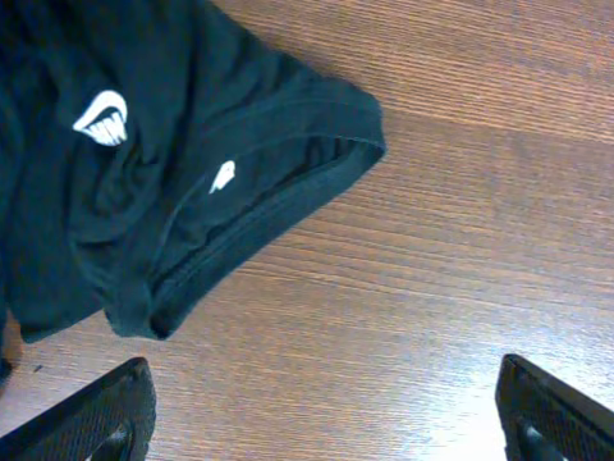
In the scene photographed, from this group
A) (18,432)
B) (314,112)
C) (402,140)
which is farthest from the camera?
(402,140)

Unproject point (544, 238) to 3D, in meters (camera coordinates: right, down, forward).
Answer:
(0.141, 0.005, 0.239)

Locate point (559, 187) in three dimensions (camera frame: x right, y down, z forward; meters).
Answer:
(0.149, -0.025, 0.236)

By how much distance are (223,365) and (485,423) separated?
0.164 metres

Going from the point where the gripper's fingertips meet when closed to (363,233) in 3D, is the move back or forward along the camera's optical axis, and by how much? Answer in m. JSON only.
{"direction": "forward", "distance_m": 0.143}

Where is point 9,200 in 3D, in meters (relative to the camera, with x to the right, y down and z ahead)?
(-0.154, -0.016, 0.221)

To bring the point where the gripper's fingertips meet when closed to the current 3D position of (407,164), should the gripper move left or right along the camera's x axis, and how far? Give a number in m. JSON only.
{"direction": "right", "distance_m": 0.054}

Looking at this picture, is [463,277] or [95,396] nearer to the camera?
[95,396]

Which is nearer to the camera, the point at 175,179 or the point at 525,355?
the point at 175,179

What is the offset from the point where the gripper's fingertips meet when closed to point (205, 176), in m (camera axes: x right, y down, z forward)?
(-0.054, -0.060, 0.111)

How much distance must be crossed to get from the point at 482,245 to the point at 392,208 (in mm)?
59

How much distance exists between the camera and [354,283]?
24.1 centimetres

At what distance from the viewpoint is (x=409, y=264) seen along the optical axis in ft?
0.788

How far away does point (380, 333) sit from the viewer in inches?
9.59

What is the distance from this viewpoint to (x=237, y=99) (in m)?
0.202

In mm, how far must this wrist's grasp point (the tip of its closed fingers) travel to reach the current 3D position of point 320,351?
154

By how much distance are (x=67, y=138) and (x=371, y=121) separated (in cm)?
16.0

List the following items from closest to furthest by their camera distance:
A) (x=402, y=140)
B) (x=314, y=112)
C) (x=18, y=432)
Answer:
(x=18, y=432) < (x=314, y=112) < (x=402, y=140)

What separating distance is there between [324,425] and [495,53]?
239 millimetres

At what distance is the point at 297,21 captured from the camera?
228mm

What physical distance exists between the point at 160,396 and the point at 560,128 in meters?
0.281

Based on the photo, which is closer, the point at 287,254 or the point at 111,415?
the point at 111,415

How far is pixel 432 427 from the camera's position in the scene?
249mm

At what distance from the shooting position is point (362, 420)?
9.79 inches

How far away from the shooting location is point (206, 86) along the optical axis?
201mm

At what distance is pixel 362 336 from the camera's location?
0.800 feet

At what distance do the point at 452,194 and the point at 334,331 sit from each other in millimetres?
105
